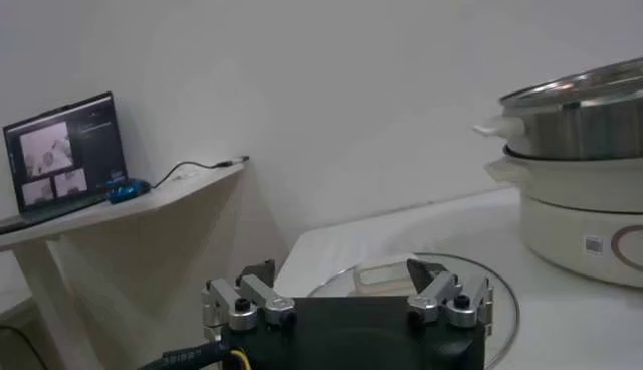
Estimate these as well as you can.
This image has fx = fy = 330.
Prompt: Which lies at a shorter distance from the camera: the spot at pixel (381, 188) or the steamer at (577, 115)?
Response: The steamer at (577, 115).

Prompt: Please compute the straight-line distance between the steamer at (577, 115) and the spot at pixel (133, 354).
Response: Approx. 48 inches.

Prompt: Find the distance between the spot at pixel (616, 95) and the camera.
Response: Approx. 12 inches.

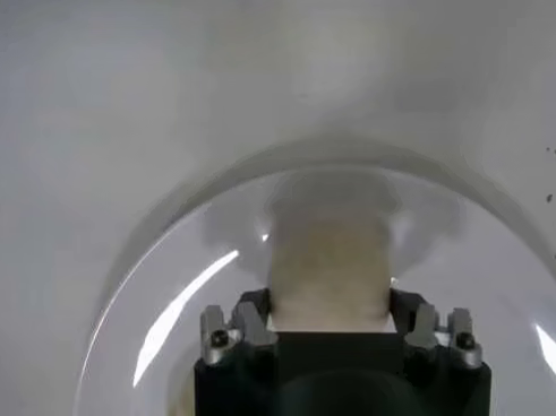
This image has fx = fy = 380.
Prompt: Please compute the straight-line distance between the plate at (161, 315) and the spot at pixel (375, 74).
Response: Approx. 8 inches.

Prompt: Find the distance between the spot at pixel (536, 349) and the camera.
Response: Approx. 9 inches.

